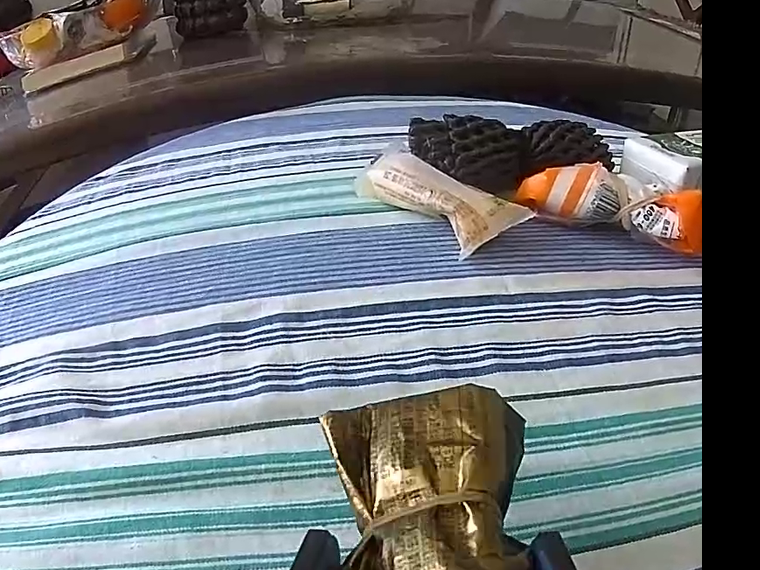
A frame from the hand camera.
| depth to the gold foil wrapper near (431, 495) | 10.9 centimetres |
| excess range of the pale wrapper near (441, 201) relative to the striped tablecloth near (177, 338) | 3.5 centimetres |
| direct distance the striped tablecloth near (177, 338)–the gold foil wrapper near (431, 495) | 14.5 centimetres |
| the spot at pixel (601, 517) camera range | 13.9 centimetres |
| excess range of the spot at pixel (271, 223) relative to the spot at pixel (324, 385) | 9.9 centimetres |
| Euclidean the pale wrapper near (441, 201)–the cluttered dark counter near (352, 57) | 28.9 centimetres |
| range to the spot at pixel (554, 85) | 48.0 centimetres |
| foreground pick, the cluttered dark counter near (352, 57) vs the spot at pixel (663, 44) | The cluttered dark counter near (352, 57) |
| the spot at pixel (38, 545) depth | 14.3 centimetres |
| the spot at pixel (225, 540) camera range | 14.4 centimetres |
